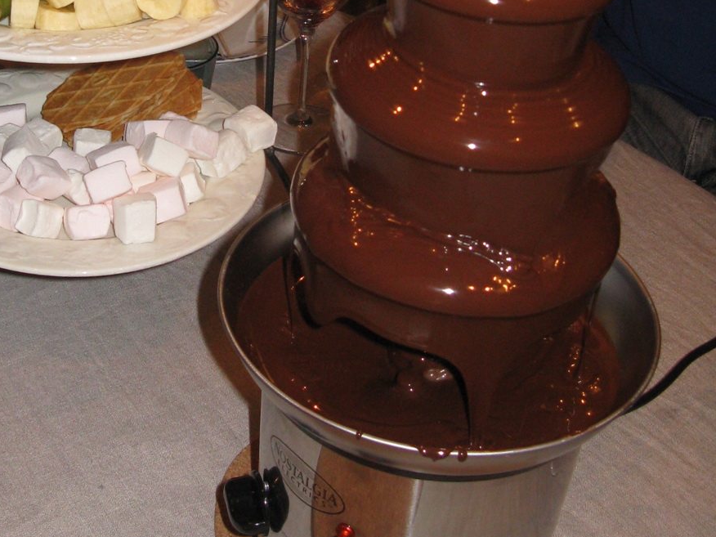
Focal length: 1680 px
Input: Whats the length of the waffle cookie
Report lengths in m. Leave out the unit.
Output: 0.106
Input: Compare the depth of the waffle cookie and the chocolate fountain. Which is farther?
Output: waffle cookie
